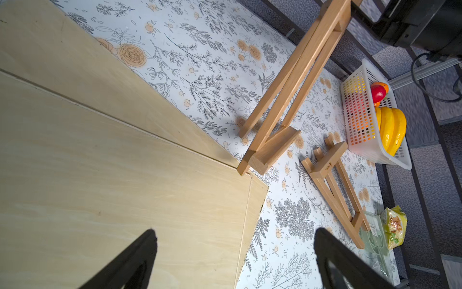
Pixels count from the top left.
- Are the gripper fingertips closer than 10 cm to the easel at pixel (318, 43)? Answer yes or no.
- No
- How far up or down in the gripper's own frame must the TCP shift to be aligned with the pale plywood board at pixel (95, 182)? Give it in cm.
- Down 4.0 cm
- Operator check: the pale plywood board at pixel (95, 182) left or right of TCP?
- Left
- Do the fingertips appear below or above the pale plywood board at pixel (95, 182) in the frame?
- Below
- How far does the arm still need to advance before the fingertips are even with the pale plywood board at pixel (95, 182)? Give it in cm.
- 9.4 cm
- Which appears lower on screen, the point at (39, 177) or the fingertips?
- The fingertips
